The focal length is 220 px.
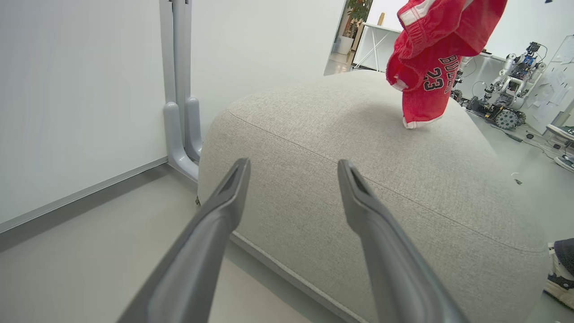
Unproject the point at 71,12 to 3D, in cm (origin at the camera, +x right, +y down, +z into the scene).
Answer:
(-35.4, -23.1, 33.3)

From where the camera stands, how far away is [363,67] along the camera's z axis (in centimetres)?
382.6

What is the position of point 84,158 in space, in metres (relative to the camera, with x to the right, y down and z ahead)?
(-0.424, 0.009, 0.441)

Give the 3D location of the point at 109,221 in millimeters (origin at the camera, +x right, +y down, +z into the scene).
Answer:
(-418, 159, 497)

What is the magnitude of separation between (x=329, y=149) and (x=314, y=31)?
930 mm

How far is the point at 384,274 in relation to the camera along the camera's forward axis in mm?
61

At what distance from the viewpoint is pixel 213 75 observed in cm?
65.3

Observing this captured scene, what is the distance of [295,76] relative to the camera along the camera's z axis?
42.25 inches

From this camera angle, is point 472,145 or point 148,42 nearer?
point 472,145

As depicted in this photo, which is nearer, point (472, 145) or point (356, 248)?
point (356, 248)

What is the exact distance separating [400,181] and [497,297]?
0.17 meters

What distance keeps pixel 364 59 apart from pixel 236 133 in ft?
13.20

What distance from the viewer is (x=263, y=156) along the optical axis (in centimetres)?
33.5

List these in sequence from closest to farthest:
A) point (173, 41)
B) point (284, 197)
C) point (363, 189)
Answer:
point (363, 189) < point (284, 197) < point (173, 41)

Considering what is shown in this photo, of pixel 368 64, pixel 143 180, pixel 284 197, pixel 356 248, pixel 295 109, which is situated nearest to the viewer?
pixel 356 248

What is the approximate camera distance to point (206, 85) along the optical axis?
2.115 ft

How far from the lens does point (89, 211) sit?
50.7 centimetres

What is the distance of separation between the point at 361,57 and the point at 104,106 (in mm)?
4069

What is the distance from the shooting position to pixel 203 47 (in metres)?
0.58

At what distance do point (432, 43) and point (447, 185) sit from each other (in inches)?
7.61

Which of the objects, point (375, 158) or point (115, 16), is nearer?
point (375, 158)

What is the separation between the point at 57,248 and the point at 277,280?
1.515 ft

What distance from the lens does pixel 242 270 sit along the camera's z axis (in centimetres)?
47.7
